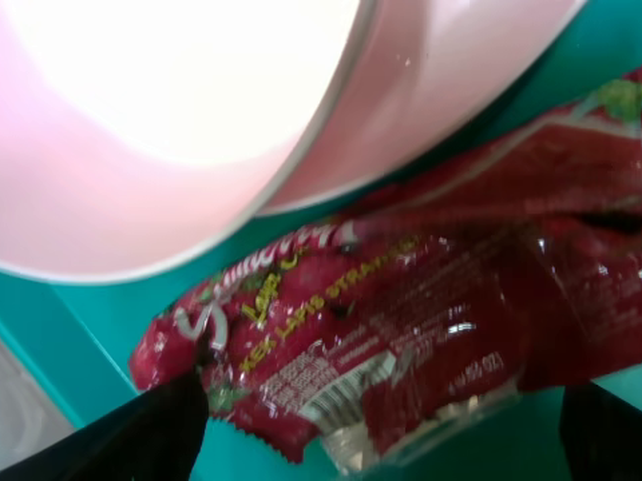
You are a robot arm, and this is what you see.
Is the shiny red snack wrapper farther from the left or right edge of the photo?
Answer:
left
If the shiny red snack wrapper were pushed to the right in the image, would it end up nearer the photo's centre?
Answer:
no
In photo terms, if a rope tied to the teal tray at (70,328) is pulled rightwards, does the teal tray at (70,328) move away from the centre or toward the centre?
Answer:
toward the centre
